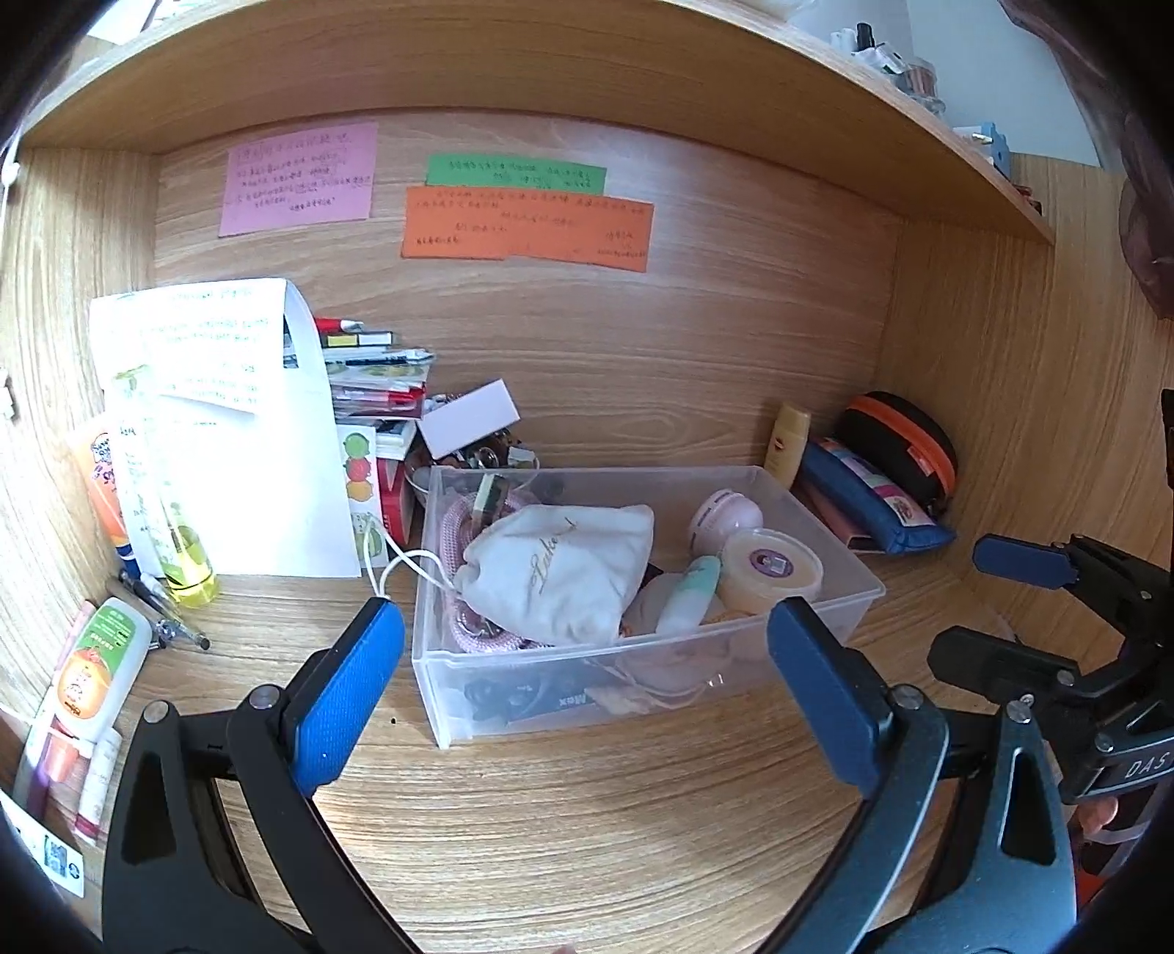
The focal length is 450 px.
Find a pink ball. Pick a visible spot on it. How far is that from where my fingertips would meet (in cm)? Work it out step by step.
Where the fingertips would meet: at (587, 592), depth ≈ 13.1 cm
Pink ball: at (724, 512), depth ≈ 31.6 cm
Ahead = object depth − fingertip depth = 31.6 − 13.1 = 18.5 cm
Right of the fingertips ≈ 9.9 cm
Down from the fingertips ≈ -0.8 cm
Distance = √(ahead² + right² + down²) = √(18.5² + 9.9² + (-0.8)²) = 21.0 cm
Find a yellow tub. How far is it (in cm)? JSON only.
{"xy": [765, 568], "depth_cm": 25.1}
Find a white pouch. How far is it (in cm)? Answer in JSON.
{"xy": [557, 568], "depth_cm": 19.9}
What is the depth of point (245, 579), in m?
0.267
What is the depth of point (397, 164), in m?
0.277
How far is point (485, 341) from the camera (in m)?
0.371
